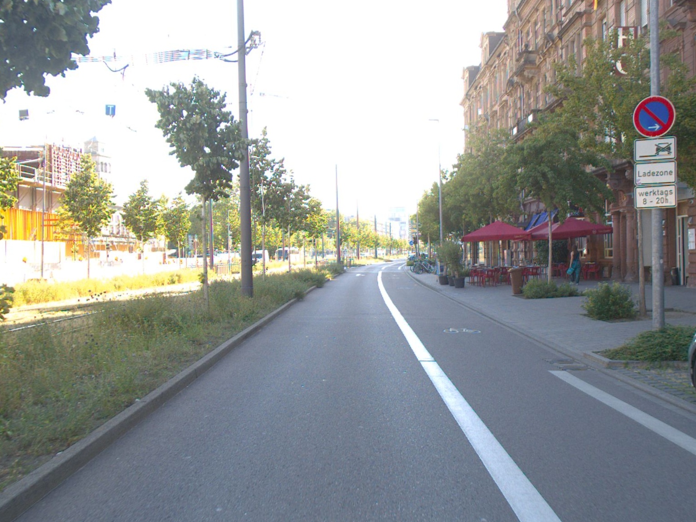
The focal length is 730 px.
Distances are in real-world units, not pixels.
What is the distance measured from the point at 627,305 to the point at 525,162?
32.3ft

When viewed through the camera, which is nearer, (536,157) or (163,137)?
(163,137)

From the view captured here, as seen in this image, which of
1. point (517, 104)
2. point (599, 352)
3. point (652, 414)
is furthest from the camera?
point (517, 104)

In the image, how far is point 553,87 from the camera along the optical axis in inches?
689

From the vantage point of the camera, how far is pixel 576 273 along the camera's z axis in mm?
30149

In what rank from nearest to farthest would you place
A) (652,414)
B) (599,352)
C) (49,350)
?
(652,414) → (49,350) → (599,352)

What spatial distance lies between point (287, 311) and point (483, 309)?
582 centimetres

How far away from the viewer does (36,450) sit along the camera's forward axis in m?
5.81

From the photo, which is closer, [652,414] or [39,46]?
[39,46]

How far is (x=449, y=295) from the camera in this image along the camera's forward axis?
96.9ft

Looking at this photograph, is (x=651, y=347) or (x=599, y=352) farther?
(x=599, y=352)

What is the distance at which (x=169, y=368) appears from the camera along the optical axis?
9819mm

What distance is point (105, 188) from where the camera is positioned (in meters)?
36.4

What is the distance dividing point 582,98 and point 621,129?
5.02 feet

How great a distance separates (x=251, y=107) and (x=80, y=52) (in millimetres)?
15036

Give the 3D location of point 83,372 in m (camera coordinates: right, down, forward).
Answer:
(-3.37, 1.35, 9.50)

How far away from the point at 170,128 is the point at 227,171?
155cm

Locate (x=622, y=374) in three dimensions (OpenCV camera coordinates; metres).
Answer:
(3.74, 1.48, 9.90)

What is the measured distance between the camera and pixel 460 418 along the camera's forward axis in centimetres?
736

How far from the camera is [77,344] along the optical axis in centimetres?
1111

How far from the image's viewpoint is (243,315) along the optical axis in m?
16.3

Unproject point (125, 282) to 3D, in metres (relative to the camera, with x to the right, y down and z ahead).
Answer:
(-11.44, 1.06, 38.12)

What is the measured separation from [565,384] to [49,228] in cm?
6073
